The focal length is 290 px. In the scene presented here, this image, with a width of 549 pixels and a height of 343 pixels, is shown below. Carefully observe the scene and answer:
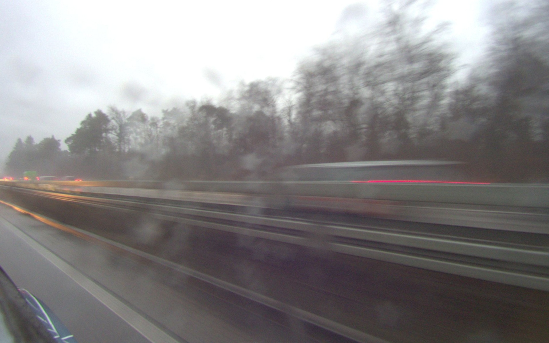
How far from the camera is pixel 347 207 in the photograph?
138 inches

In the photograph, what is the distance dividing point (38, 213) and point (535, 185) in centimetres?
1412

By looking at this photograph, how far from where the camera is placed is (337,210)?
367 cm

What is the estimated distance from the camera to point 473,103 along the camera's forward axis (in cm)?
2516

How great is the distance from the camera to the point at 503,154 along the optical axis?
5010mm

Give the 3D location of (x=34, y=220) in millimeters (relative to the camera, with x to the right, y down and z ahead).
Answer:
(-8565, 1769, 10362)

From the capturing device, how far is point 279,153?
423 cm

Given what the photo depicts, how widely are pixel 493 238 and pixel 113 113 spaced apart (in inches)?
3415

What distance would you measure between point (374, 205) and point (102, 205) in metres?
8.08

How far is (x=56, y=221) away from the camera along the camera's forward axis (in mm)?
9148

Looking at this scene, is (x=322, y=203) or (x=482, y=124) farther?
(x=482, y=124)

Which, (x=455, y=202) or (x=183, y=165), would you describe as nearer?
(x=455, y=202)

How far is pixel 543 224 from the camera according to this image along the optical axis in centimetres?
262

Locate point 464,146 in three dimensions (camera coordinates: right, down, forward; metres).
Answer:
(3.77, -0.46, 5.53)

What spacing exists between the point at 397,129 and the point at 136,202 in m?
23.9

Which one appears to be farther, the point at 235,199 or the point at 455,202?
the point at 235,199

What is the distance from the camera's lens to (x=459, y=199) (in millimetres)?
2754

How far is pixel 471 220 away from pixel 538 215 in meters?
0.55

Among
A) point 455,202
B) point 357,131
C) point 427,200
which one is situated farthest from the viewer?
point 357,131

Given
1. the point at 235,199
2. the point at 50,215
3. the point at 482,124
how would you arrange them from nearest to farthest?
1. the point at 235,199
2. the point at 50,215
3. the point at 482,124

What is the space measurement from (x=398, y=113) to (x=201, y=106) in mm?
31693

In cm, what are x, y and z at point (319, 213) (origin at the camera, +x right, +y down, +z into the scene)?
(126, 108, 732)

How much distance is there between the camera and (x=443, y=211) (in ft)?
9.57
